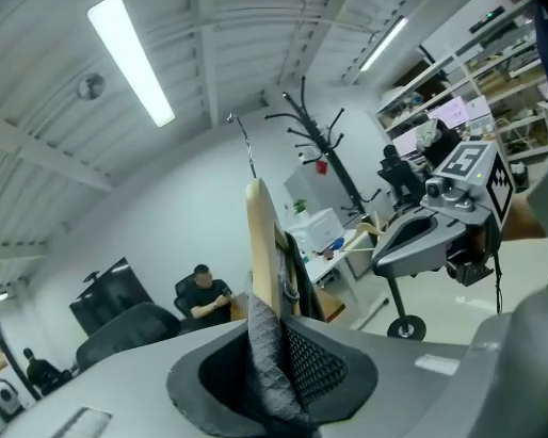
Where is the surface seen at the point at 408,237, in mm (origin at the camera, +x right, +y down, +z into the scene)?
(180, 21, 182)

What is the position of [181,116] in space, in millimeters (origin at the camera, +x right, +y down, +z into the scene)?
(-1109, -1297, 1638)

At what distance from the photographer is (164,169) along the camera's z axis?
1.79m

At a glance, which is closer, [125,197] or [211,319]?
[211,319]

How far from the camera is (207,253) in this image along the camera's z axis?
1811 millimetres

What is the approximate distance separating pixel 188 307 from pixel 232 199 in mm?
1359

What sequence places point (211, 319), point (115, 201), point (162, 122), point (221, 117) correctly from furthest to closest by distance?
point (221, 117), point (115, 201), point (211, 319), point (162, 122)

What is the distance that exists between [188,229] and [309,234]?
4.708 ft

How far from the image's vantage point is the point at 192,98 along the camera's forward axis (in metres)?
1.50

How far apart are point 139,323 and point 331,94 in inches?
140.28

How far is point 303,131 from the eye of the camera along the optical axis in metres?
2.12

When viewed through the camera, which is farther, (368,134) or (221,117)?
(368,134)

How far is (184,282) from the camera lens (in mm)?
1595

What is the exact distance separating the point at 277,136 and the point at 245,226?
53.94 inches

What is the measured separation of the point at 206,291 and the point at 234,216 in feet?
3.06

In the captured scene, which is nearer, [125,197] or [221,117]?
[125,197]

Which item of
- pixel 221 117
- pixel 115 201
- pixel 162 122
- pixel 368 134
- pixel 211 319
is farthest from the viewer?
pixel 368 134

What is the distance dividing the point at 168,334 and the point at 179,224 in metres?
1.65

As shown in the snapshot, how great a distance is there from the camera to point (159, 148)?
1.79 meters

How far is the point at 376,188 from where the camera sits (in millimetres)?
2432

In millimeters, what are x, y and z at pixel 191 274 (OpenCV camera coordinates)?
(-966, 649, 1674)

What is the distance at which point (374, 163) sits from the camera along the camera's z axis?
2.50m

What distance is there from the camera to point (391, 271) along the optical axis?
0.495ft
